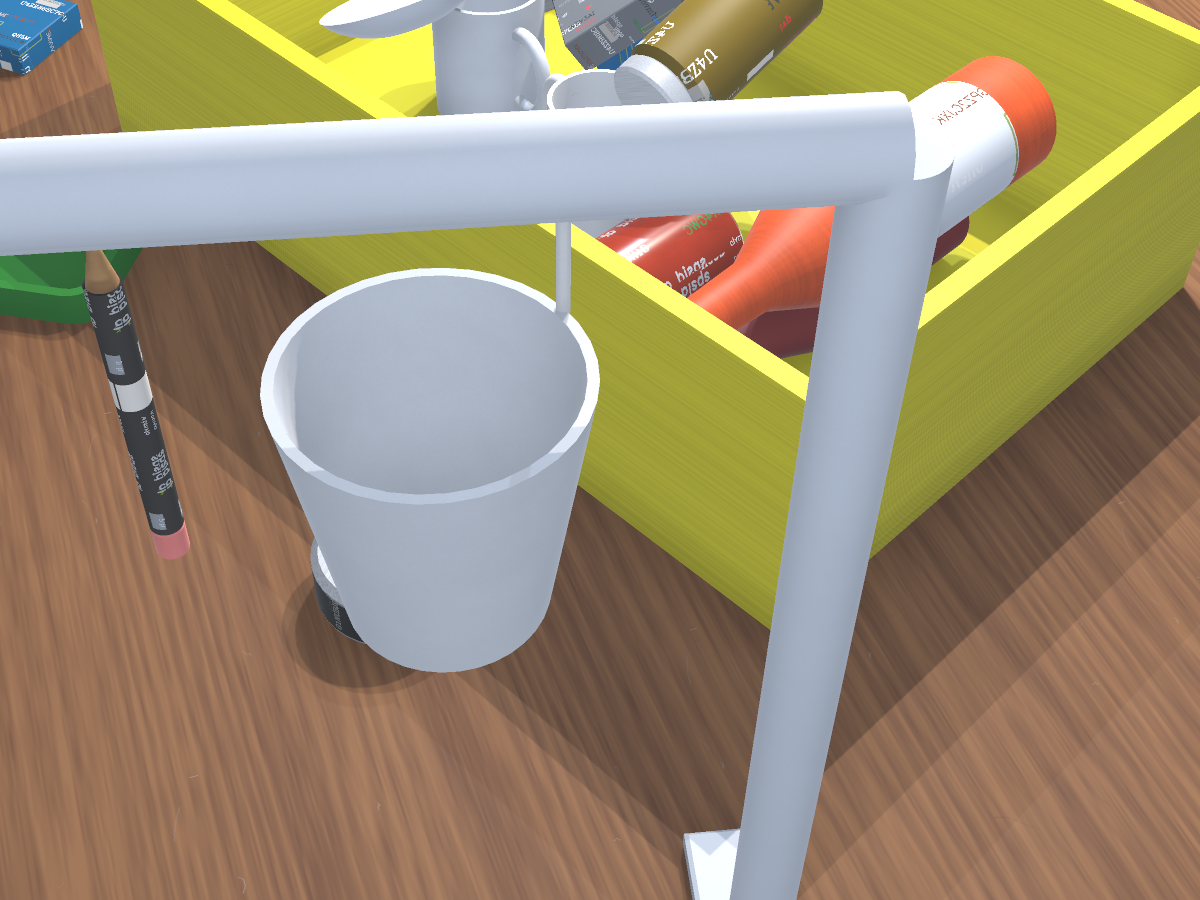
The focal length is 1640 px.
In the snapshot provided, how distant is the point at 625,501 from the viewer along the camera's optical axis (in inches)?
35.42

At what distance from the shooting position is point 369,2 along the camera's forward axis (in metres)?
1.10

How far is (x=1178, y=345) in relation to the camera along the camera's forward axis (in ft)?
3.34

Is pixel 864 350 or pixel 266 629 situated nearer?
pixel 864 350

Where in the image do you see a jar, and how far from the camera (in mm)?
(710, 49), 962 mm

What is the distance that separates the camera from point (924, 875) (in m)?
0.76

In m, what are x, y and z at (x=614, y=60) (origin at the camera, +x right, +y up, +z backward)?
(0.010, 0.272, -1.144)

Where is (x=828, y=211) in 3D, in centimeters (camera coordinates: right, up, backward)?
(12.4, 12.9, -88.8)

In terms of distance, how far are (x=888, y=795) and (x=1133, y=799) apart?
0.390 ft

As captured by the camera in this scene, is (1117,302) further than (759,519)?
Yes

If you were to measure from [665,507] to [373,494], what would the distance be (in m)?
0.51

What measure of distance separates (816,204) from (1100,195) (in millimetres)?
520

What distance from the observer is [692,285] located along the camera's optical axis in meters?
0.97

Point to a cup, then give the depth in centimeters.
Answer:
[435, 425], 44.8 centimeters

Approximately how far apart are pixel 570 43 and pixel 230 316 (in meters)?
0.28

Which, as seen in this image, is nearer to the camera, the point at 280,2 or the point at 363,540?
the point at 363,540

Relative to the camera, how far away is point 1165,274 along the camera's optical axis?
1012 mm

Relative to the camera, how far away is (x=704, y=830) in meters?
0.78

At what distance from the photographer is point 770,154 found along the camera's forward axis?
0.37 metres
